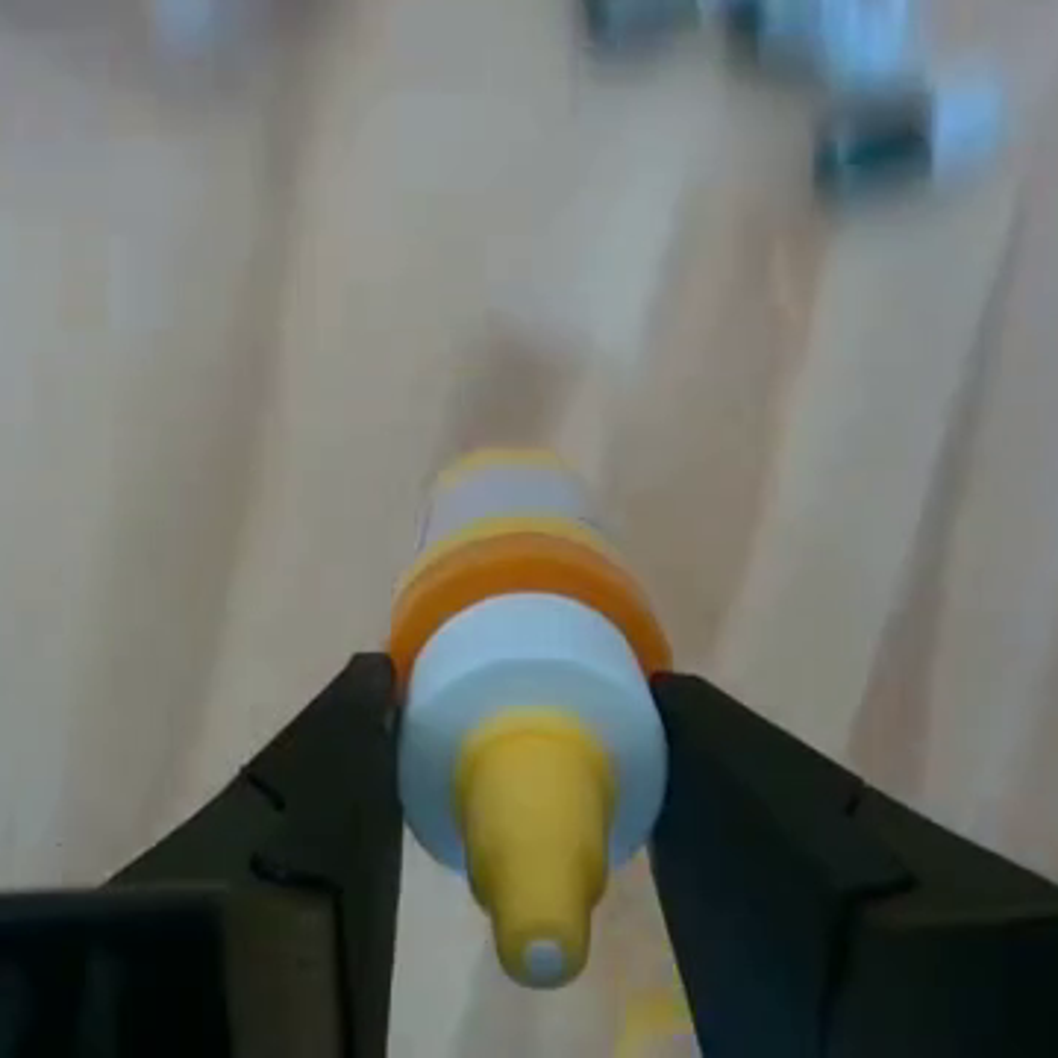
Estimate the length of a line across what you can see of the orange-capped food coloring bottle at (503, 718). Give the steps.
Actual size ≈ 2.4 cm
Opposite edges: (404, 718), (656, 718)
Size in the image = 656 - 404 = 252 px
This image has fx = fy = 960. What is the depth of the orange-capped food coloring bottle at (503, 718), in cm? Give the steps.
Depth = focal length × actual size / size in the image = 960 × 2.4 / 252 = 9.1 cm
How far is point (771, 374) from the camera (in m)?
0.26
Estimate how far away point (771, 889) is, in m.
0.07
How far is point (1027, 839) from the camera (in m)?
0.28
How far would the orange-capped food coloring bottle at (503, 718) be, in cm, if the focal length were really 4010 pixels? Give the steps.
Depth = focal length × actual size / size in the image = 4010 × 2.4 / 252 = 38.2 cm
